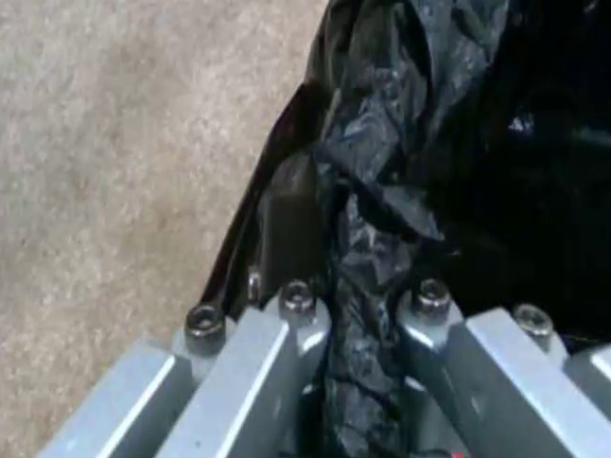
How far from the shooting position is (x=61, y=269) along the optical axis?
1.021ft

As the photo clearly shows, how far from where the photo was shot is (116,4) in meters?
0.36

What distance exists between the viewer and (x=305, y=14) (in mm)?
415

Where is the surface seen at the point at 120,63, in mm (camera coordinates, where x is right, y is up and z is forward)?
(-146, 98, 351)

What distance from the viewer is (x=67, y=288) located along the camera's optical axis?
31.1 centimetres

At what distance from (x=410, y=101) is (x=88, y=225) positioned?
0.875ft

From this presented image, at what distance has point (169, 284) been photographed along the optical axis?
331 millimetres

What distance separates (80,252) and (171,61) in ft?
0.44

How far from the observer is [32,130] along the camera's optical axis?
1.051 feet

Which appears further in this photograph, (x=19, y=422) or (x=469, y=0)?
(x=19, y=422)

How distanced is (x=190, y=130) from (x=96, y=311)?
12.3 centimetres

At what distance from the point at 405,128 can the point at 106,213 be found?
0.861ft

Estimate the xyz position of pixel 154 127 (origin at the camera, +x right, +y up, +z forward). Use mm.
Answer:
(-118, 59, 350)

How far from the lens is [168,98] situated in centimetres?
35.8

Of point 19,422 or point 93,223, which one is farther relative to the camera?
point 93,223

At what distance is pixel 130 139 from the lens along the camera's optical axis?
0.34 metres

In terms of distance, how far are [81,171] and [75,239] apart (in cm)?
3.8

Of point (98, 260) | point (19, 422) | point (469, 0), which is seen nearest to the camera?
point (469, 0)

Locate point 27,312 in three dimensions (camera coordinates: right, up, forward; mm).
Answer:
(-184, -41, 299)

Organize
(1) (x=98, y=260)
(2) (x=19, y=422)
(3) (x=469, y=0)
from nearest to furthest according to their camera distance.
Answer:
(3) (x=469, y=0) → (2) (x=19, y=422) → (1) (x=98, y=260)

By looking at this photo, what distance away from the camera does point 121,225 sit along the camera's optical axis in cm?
32.9

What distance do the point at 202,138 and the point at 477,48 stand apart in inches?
10.12
